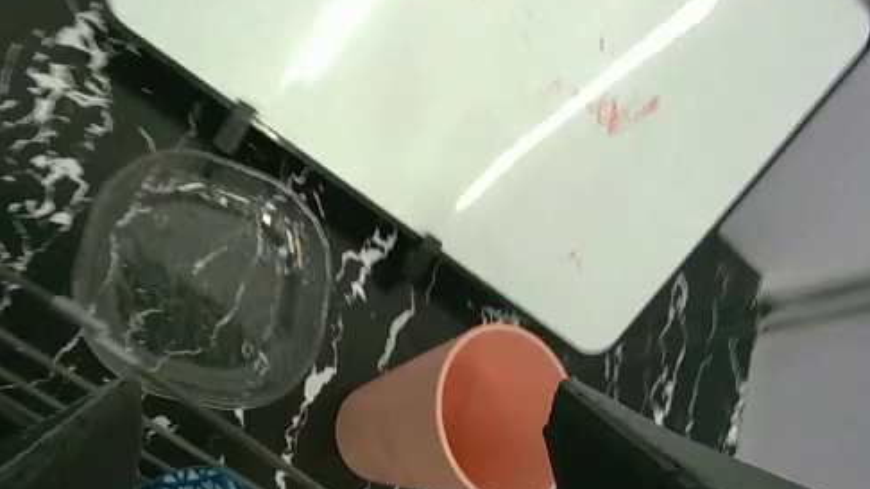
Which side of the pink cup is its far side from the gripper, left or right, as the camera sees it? right
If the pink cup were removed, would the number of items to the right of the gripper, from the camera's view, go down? yes
